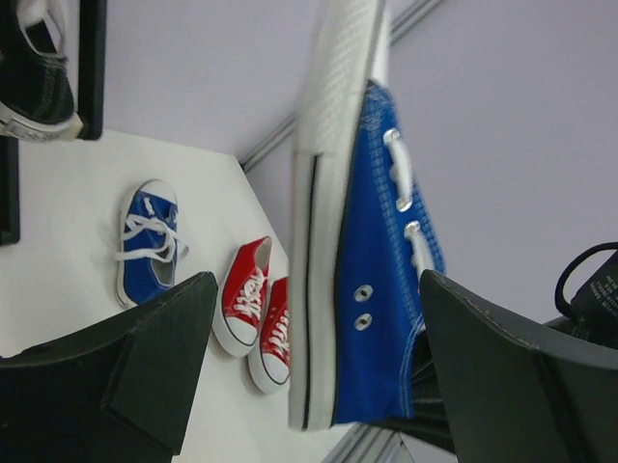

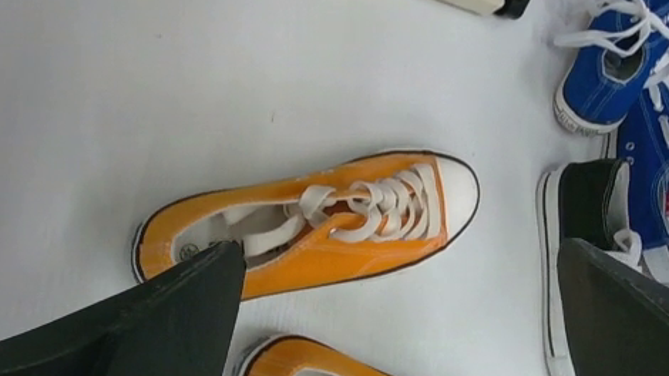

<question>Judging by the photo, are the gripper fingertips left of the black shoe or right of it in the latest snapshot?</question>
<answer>left</answer>
